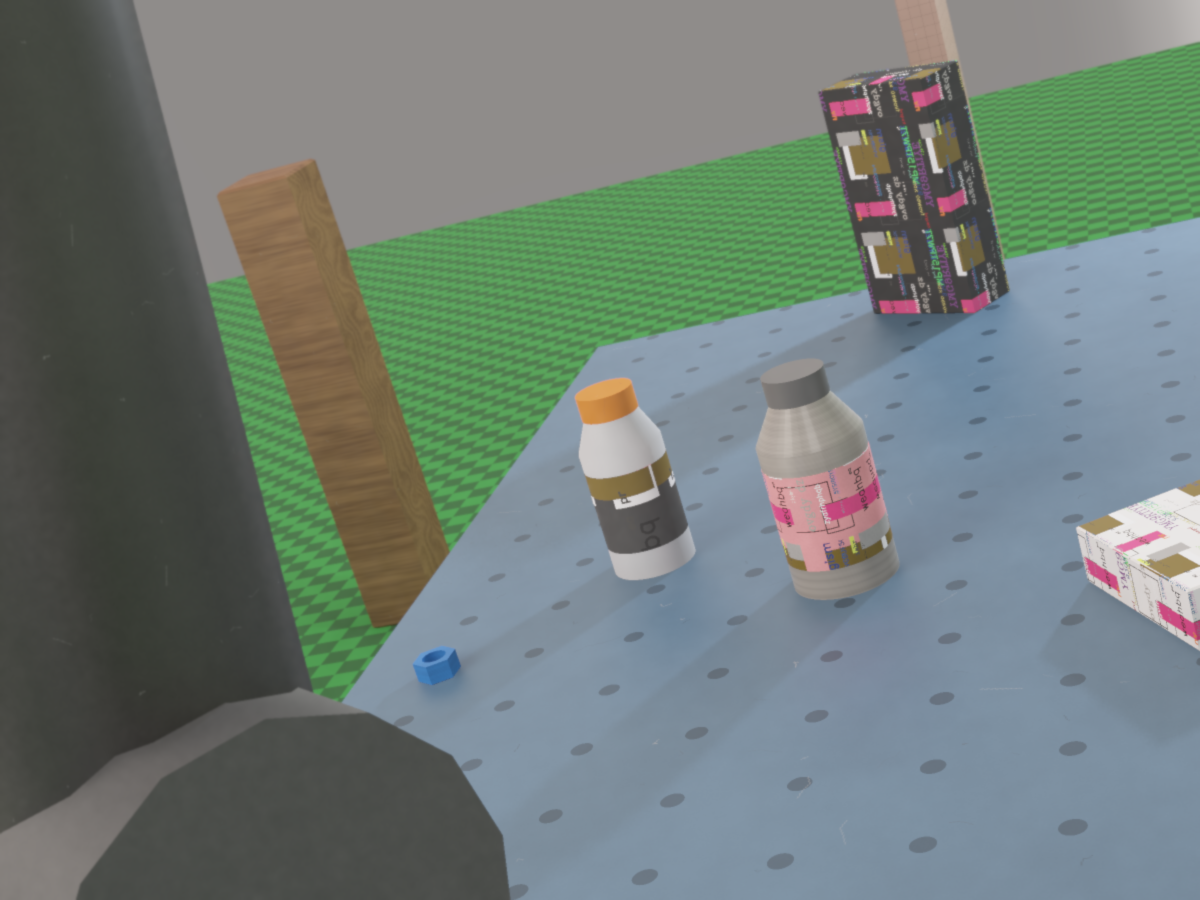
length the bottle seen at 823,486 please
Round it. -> 11 cm.
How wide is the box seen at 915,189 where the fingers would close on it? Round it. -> 9 cm.
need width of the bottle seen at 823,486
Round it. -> 5 cm.
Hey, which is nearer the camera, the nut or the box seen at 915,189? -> The nut.
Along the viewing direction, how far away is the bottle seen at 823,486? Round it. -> 84 cm.
